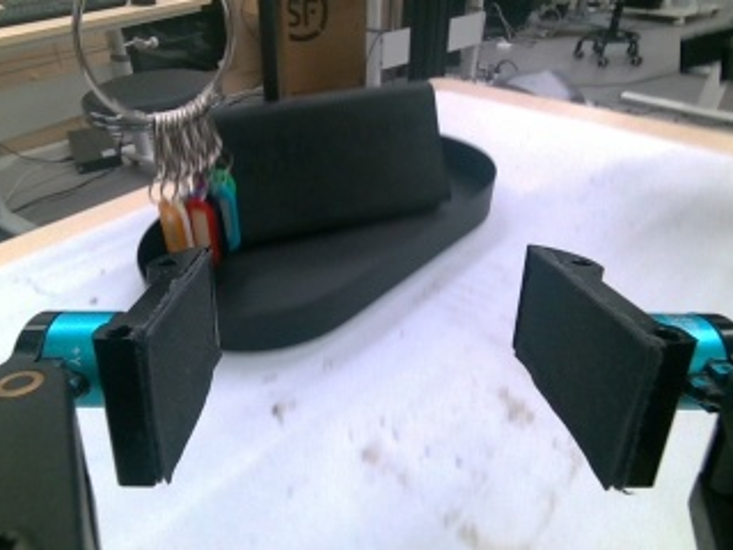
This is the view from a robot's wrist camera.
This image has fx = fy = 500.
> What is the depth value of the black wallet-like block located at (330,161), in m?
0.335
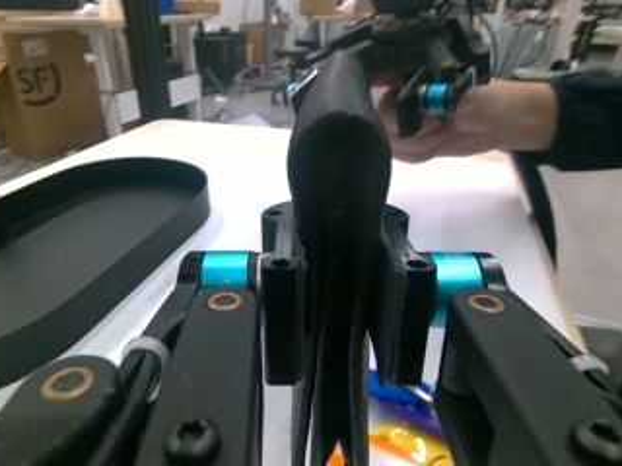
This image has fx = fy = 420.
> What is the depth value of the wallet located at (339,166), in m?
0.077
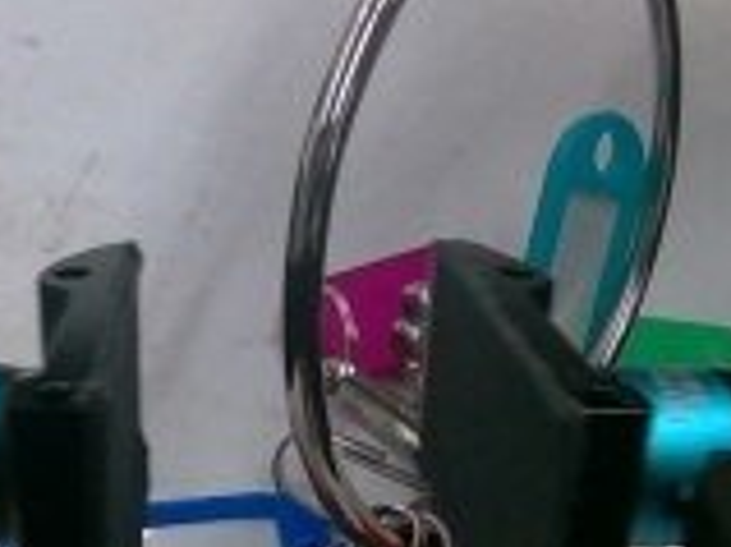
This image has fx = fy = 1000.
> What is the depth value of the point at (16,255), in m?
0.169
